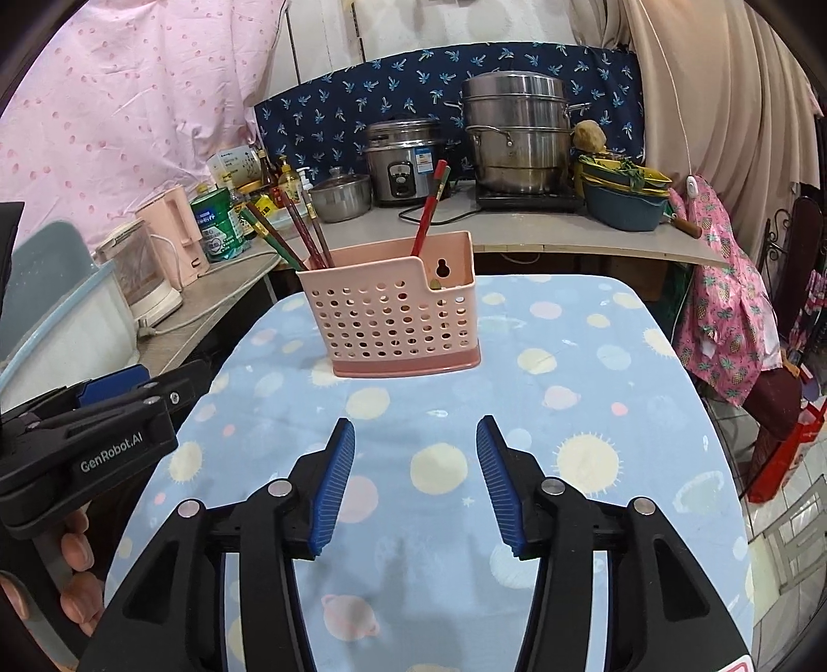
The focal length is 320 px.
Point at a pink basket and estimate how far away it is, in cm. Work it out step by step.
Location: (383, 323)
Endpoints: (315, 319), (475, 298)
Size in the image = sqrt((475 - 315)^2 + (319 - 298)^2) = 161 px
Real size: about 17.9 cm
Depth = focal length * real size / size in the image = 320 * 17.9 / 161 = 35.6 cm
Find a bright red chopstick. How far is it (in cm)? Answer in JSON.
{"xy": [440, 173], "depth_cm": 28.3}
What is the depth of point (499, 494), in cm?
8.2
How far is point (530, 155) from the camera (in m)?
0.624
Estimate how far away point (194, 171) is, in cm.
75.8
